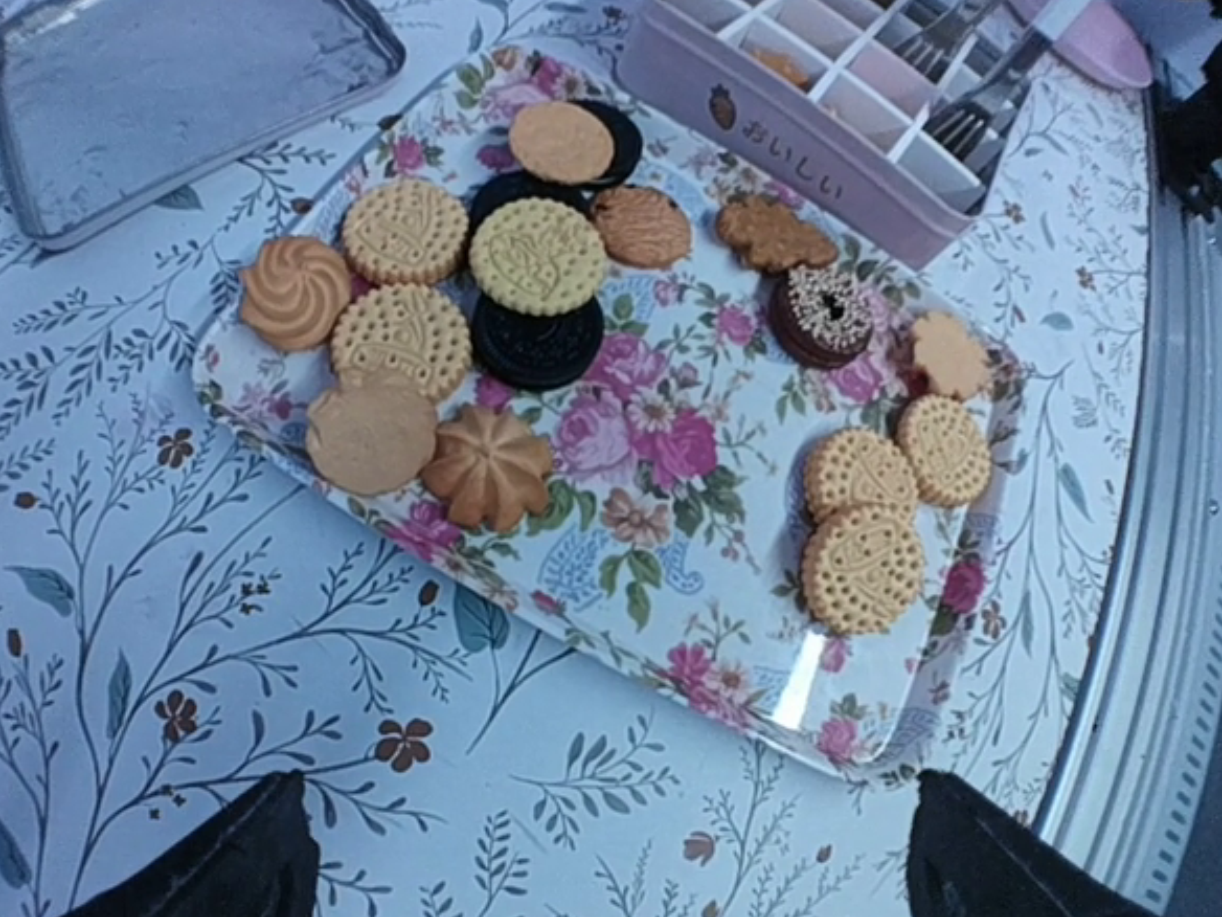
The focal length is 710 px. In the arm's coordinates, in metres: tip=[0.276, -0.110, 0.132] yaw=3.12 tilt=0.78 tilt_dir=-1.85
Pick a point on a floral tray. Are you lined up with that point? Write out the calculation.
Floral tray: pixel (660, 560)
Going straight down, the gripper lands at: (514, 744)
Gap right in the picture ≈ 0.049 m
Gap up in the picture ≈ 0.061 m
Picture right, in the arm's axes = (cos(yaw), sin(yaw)) = (cos(3.12), sin(3.12)) = (-1.000, 0.022)
Picture up, in the arm's axes = (-sin(yaw), cos(yaw)) = (-0.022, -1.000)
Move = gap right × picture right + gap up × picture up = 0.049 × (-1.000, 0.022) + 0.061 × (-0.022, -1.000) = (-0.050, -0.060) m
Goal = tip + move = (0.276, -0.110) + (-0.050, -0.060) = (0.226, -0.170) m
Distance to move = √((-0.050)² + (-0.060)²) = 0.078 m
Lined up (within 0.02 m)? 0.078 ≥ 0.02, so no
